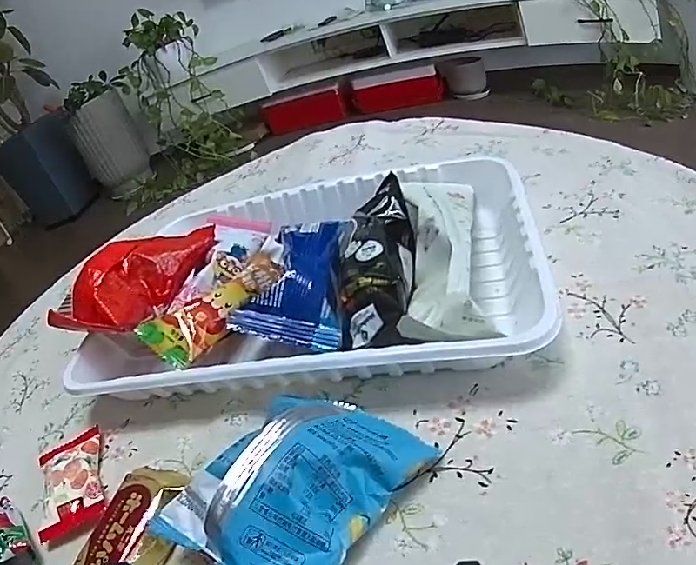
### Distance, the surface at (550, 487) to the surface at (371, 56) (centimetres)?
Approximately 208.4 cm.

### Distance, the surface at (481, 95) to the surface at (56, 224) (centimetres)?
Approximately 209.1 cm.

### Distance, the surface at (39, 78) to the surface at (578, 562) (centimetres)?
Approximately 267.5 cm.

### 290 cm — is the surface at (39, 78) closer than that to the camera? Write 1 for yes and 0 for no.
1

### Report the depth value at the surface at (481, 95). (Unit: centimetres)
Approximately 202.5 cm.

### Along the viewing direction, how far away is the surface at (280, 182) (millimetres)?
It's roughly 502 mm from the lens.

